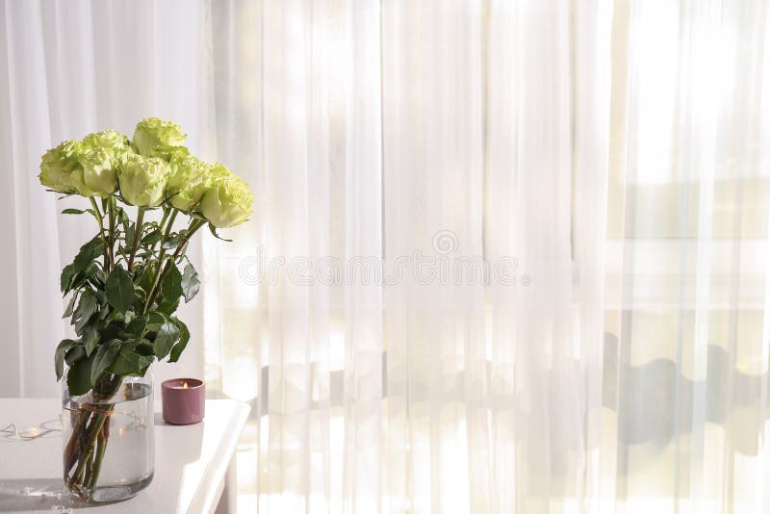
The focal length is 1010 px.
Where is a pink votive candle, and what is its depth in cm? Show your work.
Position in the image: (183, 400)
Endpoints: (178, 424), (188, 378)
Span in the image = √((188 − 178)² + (424 − 378)²) = 47 px
Real span ≈ 7.3 cm
Distance = focal length × real span / span in the image = 1010 × 7.3 / 47 = 156.9 cm
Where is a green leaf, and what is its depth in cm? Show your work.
Position in the image: (119, 290)
Endpoints: (117, 267), (121, 311)
Span in the image = √((121 − 117)² + (311 − 267)²) = 44 px
Real span ≈ 5.4 cm
Distance = focal length × real span / span in the image = 1010 × 5.4 / 44 = 124.0 cm
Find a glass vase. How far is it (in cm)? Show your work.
Position in the image: (109, 439)
Endpoints: (97, 501), (120, 376)
Span in the image = √((120 − 97)² + (501 − 376)²) = 127 px
Real span ≈ 16.0 cm
Distance = focal length × real span / span in the image = 1010 × 16.0 / 127 = 127.2 cm
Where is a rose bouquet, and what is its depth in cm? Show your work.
Position in the image: (129, 268)
Endpoints: (77, 493), (161, 120)
Span in the image = √((161 − 77)² + (493 − 120)²) = 382 px
Real span ≈ 47.5 cm
Distance = focal length × real span / span in the image = 1010 × 47.5 / 382 = 125.6 cm
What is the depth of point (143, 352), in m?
1.27
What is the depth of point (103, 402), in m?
1.27
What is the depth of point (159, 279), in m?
1.29
